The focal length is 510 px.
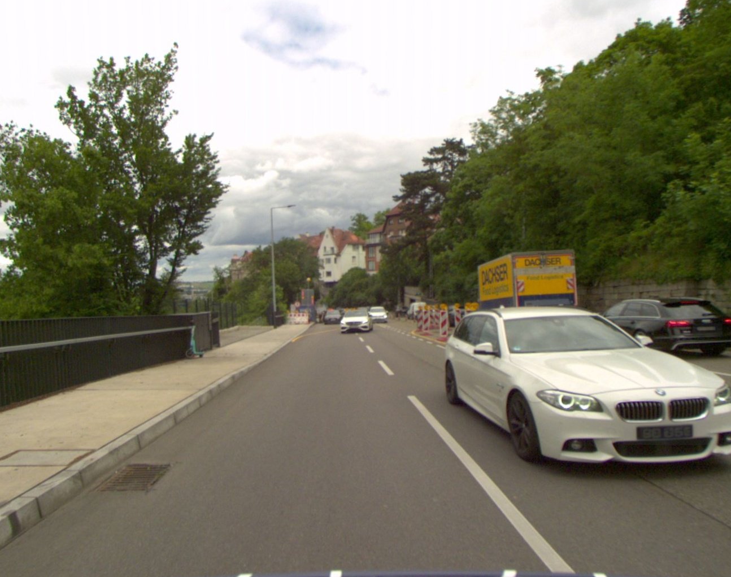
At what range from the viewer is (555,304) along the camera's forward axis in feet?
69.7

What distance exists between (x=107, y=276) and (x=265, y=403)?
7251 millimetres

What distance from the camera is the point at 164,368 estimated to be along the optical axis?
45.5 feet

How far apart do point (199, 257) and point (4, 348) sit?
7.54 meters

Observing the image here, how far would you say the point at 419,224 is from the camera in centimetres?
6602

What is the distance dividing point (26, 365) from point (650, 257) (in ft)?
70.7

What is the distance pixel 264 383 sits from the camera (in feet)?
37.7

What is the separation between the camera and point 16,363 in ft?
25.0

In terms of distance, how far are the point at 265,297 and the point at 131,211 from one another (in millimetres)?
42458

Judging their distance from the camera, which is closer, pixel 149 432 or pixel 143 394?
pixel 149 432

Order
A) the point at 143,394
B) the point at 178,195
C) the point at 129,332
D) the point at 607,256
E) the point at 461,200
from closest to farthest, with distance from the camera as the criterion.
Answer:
1. the point at 143,394
2. the point at 129,332
3. the point at 178,195
4. the point at 607,256
5. the point at 461,200

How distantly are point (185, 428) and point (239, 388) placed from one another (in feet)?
12.0

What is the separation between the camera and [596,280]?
78.3ft

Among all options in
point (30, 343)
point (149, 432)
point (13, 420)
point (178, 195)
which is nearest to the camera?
point (149, 432)

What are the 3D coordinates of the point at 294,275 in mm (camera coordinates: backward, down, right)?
(-64543, -1535, -9275)

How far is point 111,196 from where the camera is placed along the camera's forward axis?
536 inches

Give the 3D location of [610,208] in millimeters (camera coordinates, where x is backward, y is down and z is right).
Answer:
(-23705, -3512, 10782)

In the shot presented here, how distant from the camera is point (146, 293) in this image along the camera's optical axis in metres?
15.6

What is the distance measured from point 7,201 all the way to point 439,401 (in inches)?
418

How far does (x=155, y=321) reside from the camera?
45.1ft

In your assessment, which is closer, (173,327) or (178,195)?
(178,195)

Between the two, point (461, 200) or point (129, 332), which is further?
point (461, 200)

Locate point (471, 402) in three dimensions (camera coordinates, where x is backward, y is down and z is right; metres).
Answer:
(-6.71, 1.49, 1.35)
